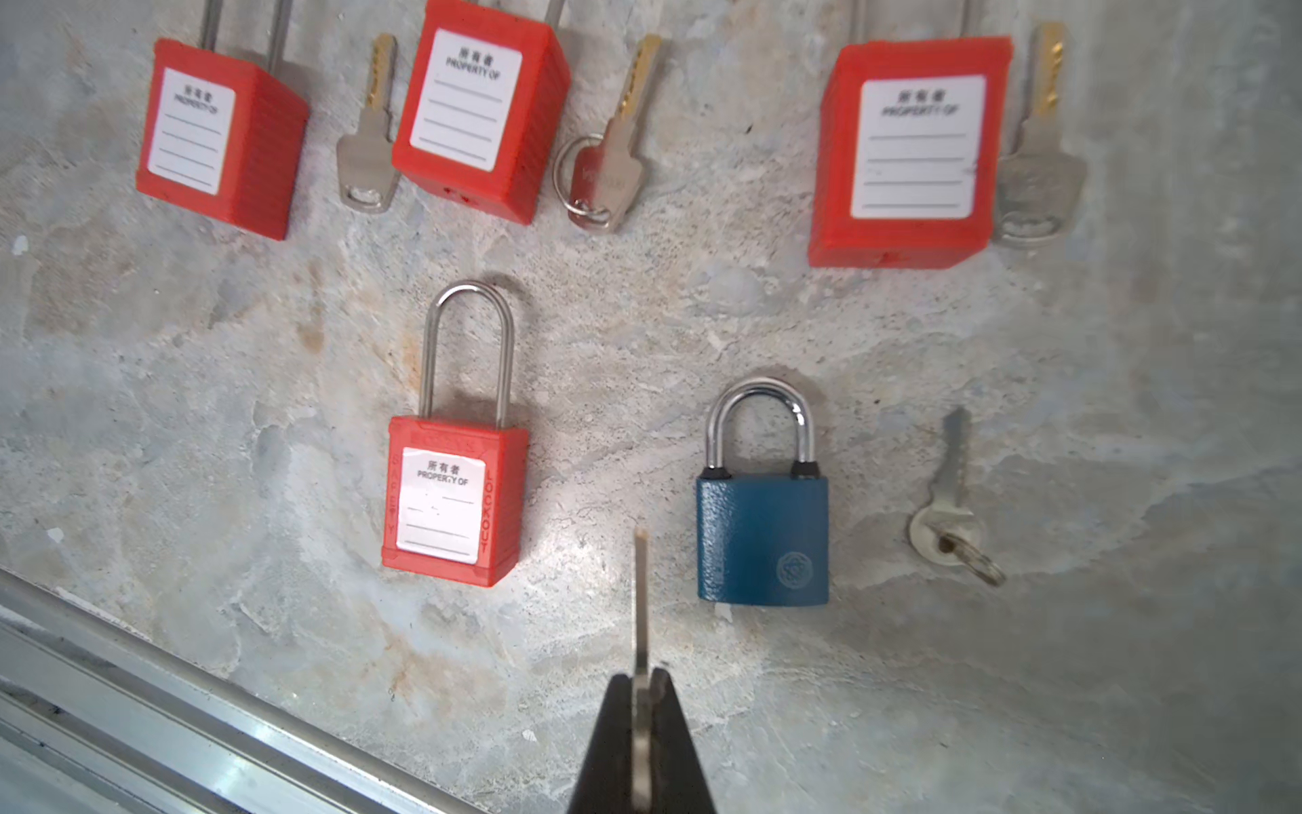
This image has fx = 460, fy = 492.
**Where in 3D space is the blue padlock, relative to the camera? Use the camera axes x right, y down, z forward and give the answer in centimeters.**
(3.8, 2.1, 13.1)

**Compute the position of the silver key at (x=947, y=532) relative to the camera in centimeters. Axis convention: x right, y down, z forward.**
(9.3, 2.6, 13.3)

